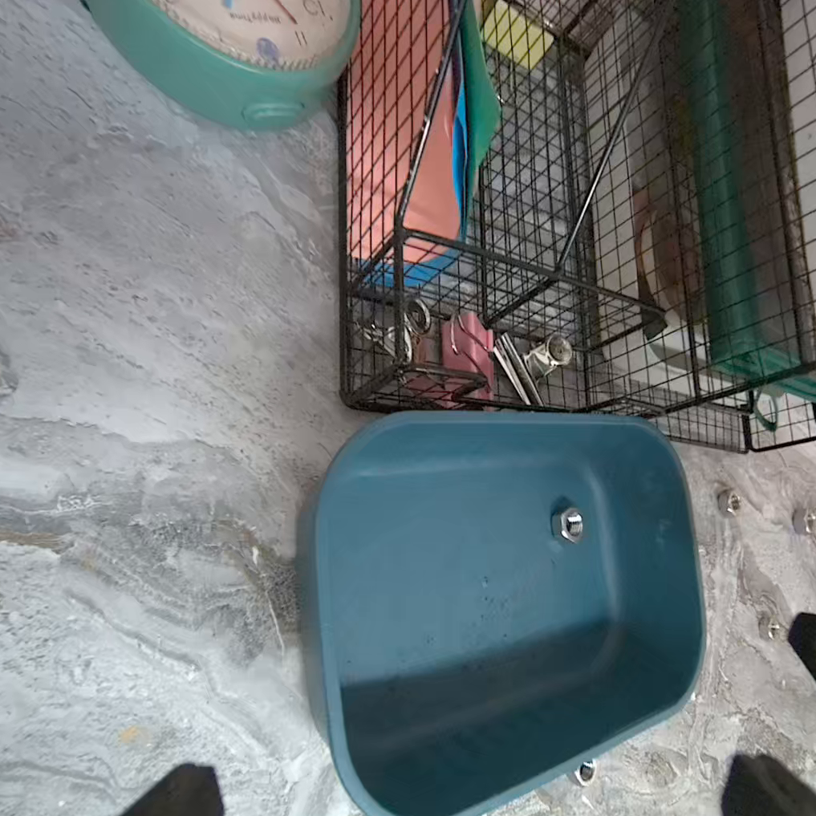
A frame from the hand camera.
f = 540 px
Before grasping the small silver nut near x=570, y=518, should you move the gripper right? (Y/N)
Y

Tell me the along-axis distance from the gripper's tips to the small silver nut near x=570, y=518. Tell me briefly.
240 millimetres more.

